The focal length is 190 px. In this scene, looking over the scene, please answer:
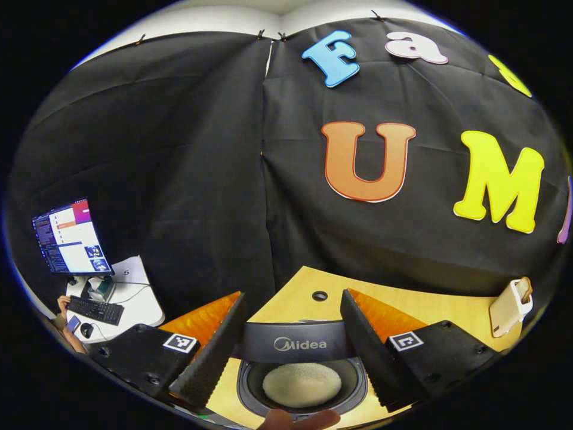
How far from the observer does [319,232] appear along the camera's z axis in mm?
687

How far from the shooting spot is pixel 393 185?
48.8 cm

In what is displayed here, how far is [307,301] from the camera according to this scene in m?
0.542

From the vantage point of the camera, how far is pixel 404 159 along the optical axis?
1.461ft

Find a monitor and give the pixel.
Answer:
(70, 237)

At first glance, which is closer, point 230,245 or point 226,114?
point 226,114

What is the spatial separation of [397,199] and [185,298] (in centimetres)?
102.7

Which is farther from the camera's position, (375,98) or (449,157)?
(375,98)

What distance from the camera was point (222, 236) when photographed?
2.560ft

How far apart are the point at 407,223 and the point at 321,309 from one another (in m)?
0.396

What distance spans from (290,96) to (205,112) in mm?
341

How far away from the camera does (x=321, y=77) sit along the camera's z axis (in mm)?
522

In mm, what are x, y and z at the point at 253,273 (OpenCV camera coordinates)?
(-173, 338, 921)

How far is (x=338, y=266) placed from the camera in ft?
2.288

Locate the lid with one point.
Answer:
[296, 341]

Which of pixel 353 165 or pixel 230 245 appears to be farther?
pixel 230 245

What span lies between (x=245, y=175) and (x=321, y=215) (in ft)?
1.193

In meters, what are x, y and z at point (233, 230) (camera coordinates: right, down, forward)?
(-0.233, 0.078, 0.799)

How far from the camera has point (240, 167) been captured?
0.736 meters
